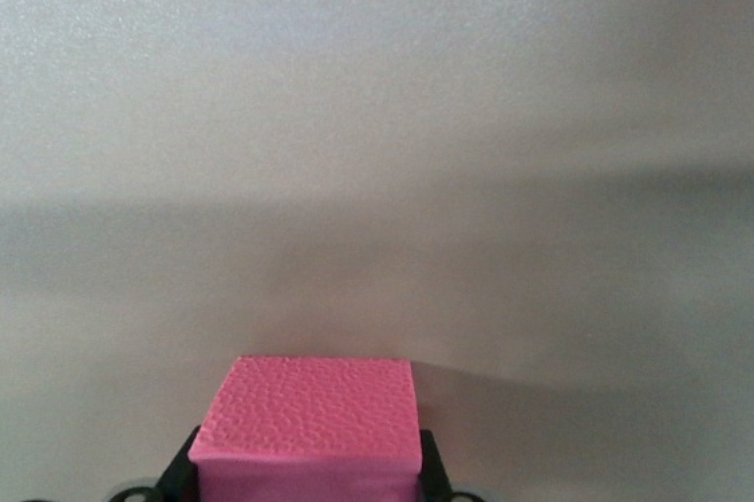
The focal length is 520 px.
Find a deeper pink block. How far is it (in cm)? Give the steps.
Pixel: (307, 451)
Edges: (200, 473), (417, 473)
Span in the image = 417 - 200 = 217 px
Physical span ≈ 5.4 cm
Depth = focal length · physical span / span in the image = 520 · 5.4 / 217 = 12.9 cm
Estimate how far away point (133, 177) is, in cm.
16.2
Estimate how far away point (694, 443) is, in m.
0.18
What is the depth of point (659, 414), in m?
0.18
